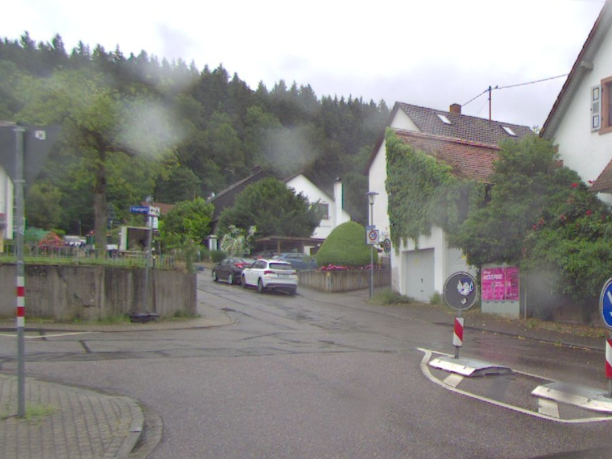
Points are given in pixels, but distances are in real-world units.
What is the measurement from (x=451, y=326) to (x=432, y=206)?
1417cm

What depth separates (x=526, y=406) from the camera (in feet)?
25.8

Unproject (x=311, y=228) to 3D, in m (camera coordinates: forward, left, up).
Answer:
(59.56, -0.61, 0.04)

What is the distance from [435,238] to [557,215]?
6.77m

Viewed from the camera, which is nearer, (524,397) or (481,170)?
(524,397)

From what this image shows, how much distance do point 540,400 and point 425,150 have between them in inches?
734

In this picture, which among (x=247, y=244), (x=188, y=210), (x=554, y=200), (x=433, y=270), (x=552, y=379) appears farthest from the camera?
(x=188, y=210)

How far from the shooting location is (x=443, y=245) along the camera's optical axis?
25225 millimetres

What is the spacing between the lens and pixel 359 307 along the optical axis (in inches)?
927

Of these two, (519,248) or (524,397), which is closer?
(524,397)

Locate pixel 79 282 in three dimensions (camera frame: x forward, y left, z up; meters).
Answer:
(17.07, 5.32, -1.26)

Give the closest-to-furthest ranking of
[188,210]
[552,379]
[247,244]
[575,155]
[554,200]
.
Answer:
1. [552,379]
2. [554,200]
3. [575,155]
4. [247,244]
5. [188,210]

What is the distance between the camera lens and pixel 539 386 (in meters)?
8.82

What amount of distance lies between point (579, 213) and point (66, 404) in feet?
50.9

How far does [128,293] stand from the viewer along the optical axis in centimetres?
1828

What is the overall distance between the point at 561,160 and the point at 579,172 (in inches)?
39.9

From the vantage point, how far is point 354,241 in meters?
34.4

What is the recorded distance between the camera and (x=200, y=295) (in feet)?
82.8

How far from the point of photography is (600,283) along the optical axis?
8.15 metres

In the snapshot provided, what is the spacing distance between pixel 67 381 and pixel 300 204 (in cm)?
4312

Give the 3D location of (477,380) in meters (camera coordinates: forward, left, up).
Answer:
(9.47, -2.53, -2.15)

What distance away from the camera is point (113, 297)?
17781 millimetres

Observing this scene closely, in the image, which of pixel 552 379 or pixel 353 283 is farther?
pixel 353 283
